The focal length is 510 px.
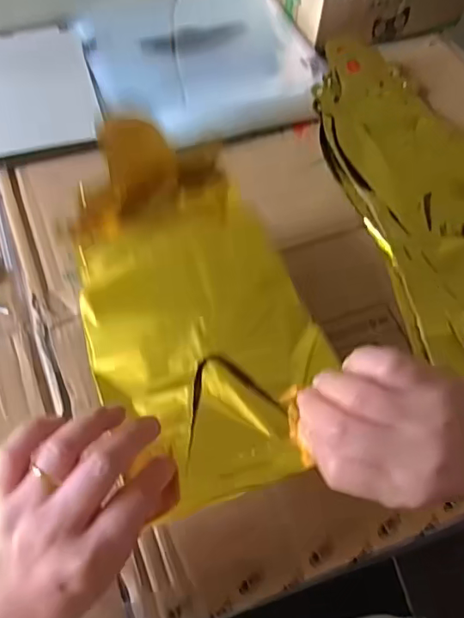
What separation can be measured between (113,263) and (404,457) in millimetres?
231

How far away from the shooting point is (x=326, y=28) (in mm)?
565

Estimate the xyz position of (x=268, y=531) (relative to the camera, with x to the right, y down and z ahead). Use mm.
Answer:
(25, 157, 339)

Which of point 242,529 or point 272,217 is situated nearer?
point 242,529

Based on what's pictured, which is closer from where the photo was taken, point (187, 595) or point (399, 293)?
point (187, 595)

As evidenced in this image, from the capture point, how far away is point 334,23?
565mm

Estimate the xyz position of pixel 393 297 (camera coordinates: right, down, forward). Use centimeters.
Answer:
(13.3, -0.7, 43.4)

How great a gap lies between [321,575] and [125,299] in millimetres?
231

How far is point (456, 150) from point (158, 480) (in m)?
0.439

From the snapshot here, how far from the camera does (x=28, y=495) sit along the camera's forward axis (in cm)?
23.5

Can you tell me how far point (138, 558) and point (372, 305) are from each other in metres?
0.269

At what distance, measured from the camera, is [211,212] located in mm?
363

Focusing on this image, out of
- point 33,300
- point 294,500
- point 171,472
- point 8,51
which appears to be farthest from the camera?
point 8,51

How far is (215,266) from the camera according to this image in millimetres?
352

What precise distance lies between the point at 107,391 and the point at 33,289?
5.88 inches

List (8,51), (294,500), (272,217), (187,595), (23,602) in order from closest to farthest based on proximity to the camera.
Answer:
(23,602), (187,595), (294,500), (272,217), (8,51)

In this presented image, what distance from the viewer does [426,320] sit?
0.424 m

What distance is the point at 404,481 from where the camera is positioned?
0.254 meters

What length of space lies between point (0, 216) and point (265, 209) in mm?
243

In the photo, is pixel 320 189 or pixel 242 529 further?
pixel 320 189

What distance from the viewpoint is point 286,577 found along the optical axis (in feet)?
1.063

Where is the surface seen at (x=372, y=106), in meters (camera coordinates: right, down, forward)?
(0.134, -0.192, 0.527)

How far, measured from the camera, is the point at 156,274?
358mm
